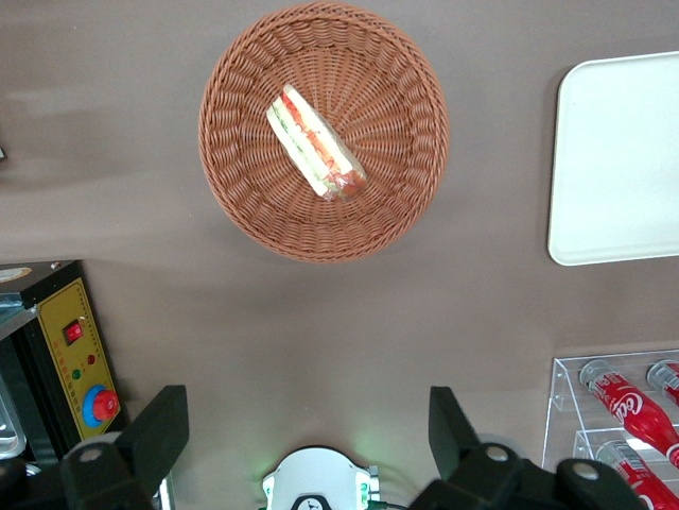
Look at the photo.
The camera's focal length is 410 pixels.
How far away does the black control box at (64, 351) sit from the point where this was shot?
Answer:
537 millimetres.
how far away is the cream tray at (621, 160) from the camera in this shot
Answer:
542 millimetres.
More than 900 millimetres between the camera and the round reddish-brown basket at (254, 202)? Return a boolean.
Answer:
False
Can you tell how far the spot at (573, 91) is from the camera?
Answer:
513 millimetres.
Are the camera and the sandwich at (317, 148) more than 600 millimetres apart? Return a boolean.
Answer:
False
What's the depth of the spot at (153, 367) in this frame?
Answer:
650 millimetres.
